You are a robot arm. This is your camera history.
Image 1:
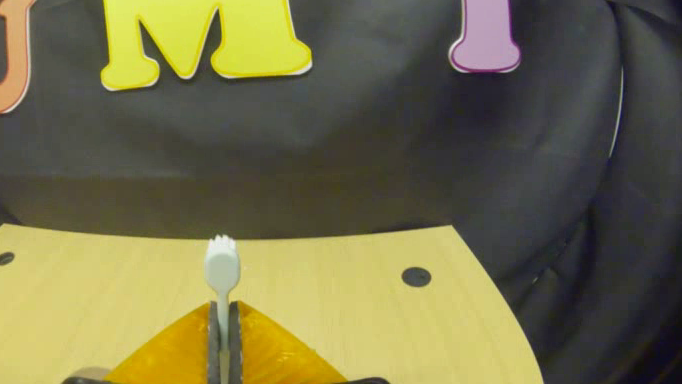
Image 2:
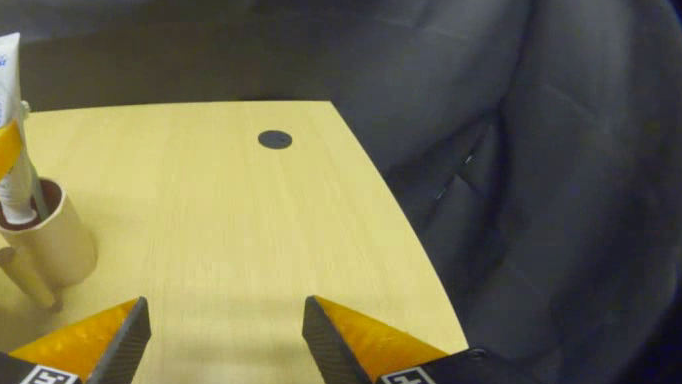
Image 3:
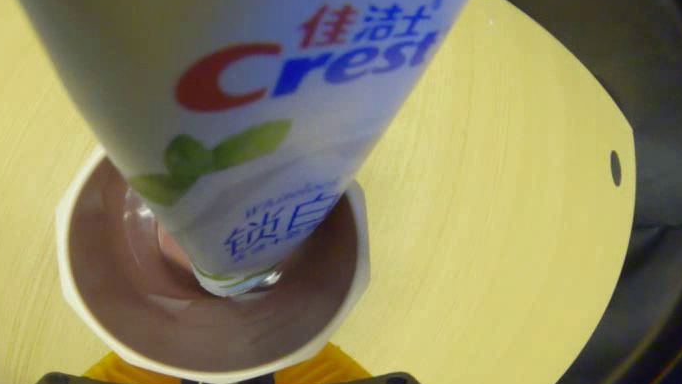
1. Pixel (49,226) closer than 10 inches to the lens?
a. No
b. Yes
b
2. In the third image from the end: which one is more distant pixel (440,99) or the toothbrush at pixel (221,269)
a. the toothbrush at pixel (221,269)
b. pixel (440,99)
b
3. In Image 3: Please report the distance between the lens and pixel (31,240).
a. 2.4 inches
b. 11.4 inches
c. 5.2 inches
c
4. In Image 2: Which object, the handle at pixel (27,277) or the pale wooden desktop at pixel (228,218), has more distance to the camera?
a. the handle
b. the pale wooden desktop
b
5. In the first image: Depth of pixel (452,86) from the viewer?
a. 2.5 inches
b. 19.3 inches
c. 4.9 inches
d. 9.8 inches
b
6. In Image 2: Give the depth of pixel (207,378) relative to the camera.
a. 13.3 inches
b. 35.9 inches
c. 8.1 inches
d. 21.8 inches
c
